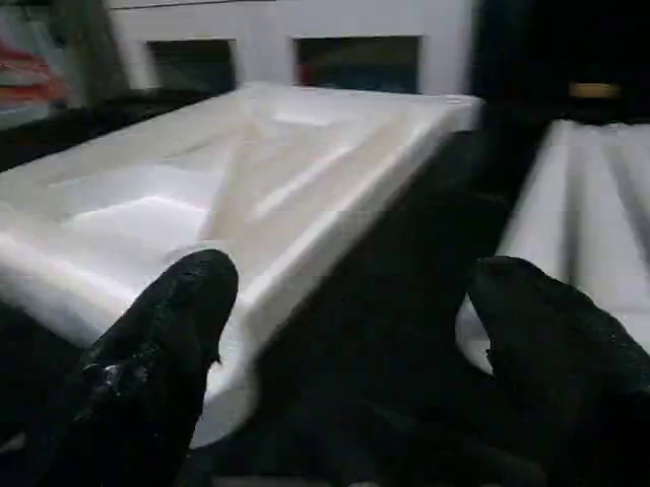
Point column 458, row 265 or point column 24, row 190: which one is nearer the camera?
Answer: point column 458, row 265
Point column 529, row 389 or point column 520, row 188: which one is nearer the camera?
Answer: point column 529, row 389
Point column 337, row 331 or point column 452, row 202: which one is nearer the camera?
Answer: point column 337, row 331
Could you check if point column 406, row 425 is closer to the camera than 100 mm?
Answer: No.
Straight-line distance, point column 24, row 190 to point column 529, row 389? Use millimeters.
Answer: 426
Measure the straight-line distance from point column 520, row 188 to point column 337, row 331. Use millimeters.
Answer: 238
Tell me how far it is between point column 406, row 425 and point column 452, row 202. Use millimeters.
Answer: 221
